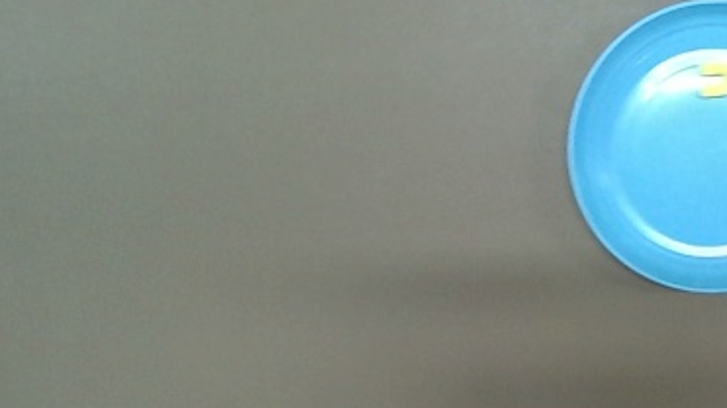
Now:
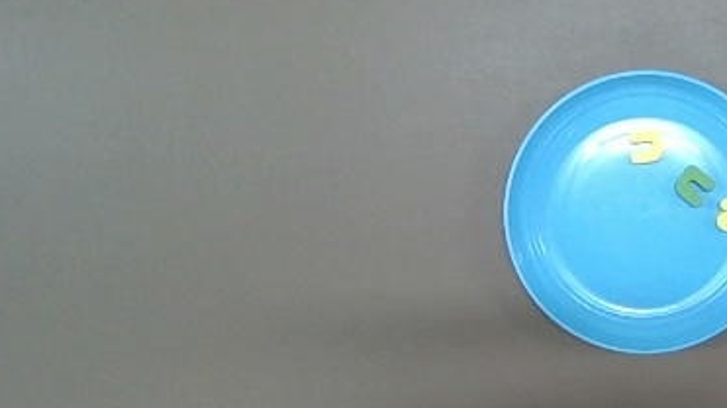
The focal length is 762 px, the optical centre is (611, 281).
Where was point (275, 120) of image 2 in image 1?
[335, 37]
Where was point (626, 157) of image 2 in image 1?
[695, 90]
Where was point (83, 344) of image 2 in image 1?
[135, 260]
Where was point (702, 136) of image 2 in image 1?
out of view
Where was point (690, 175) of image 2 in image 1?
out of view
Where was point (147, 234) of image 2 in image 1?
[202, 151]
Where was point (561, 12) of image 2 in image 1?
out of view
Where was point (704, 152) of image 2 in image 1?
out of view
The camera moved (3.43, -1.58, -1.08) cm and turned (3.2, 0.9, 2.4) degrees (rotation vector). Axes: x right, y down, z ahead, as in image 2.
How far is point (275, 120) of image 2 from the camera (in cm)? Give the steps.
Same point in image 1: (335, 37)
Lens distortion: small
With the camera's turn undone = (335, 37) rotated by (-3.2, -0.9, -2.4) degrees = (317, 94)
Disparity in x = 317 - 275 = 42 px
Pixels from centre = 317 - 611 = -294 px
Depth = (focal length * move right - pixels from centre * move ahead) / disparity = (762 * 3.43 - (-294) * (-1.08)) / 42 = (2613.66 - 317.52) / 42 = 2296.14 / 42 = 54.7 cm
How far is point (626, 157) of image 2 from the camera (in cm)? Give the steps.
Same point in image 1: (695, 90)
Lens distortion: small
With the camera's turn undone = (695, 90) rotated by (-3.2, -0.9, -2.4) degrees = (675, 132)
Disparity in x = 675 - 626 = 49 px
Pixels from centre = 675 - 611 = 64 px
Depth = (focal length * move right - pixels from centre * move ahead) / disparity = (762 * 3.43 - 64 * (-1.08)) / 49 = (2613.66 - (-69.12)) / 49 = 2682.78 / 49 = 54.8 cm
